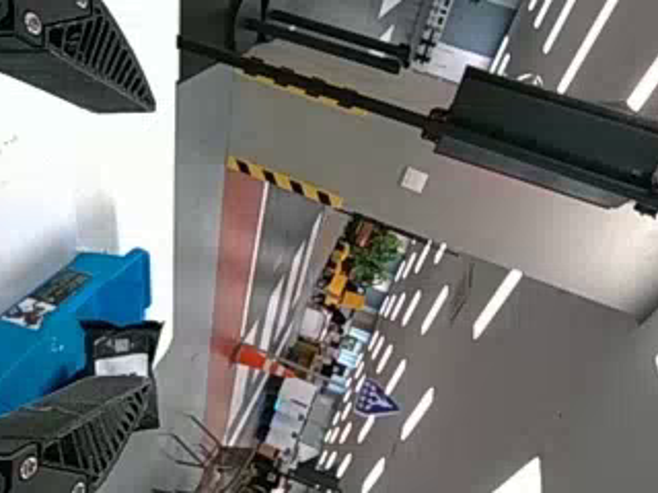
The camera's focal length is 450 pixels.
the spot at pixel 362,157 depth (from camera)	255.5 cm.
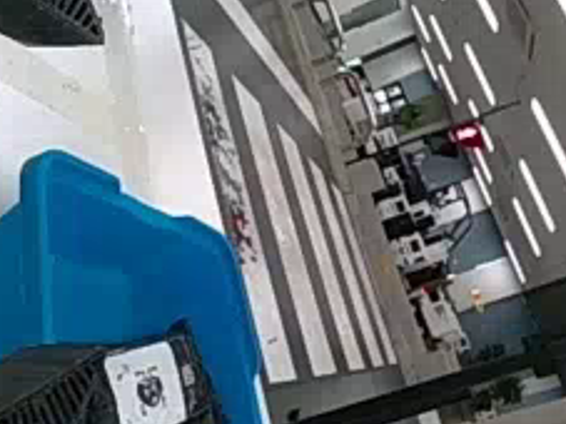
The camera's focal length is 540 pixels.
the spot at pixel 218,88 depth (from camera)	352.8 cm.
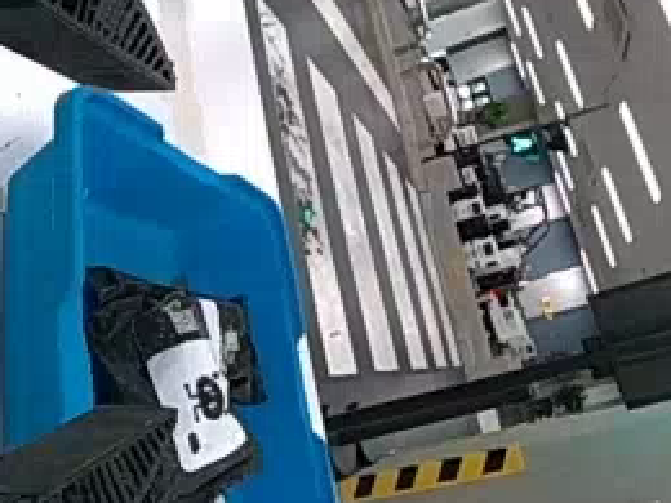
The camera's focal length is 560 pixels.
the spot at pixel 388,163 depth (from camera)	558.2 cm.
